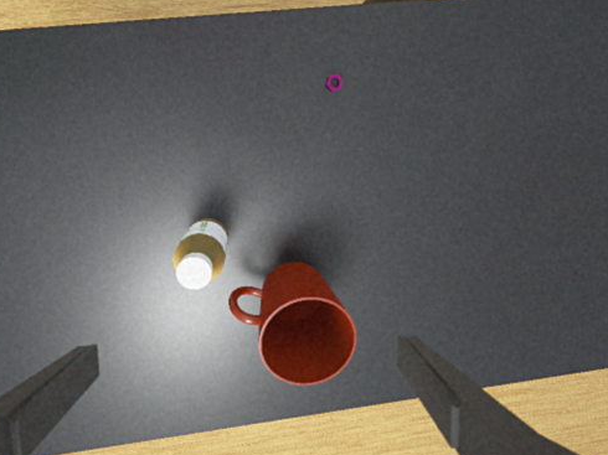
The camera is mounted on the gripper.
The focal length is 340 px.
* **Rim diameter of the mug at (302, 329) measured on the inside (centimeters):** 9 cm
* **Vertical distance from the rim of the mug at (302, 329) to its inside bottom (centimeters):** 11 cm
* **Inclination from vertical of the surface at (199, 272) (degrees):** 90°
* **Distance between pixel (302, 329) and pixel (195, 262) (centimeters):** 19 cm
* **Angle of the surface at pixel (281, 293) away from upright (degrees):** 3°
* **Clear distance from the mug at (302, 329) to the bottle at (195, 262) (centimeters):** 3 cm
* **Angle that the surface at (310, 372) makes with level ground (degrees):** 88°
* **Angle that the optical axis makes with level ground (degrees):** 72°
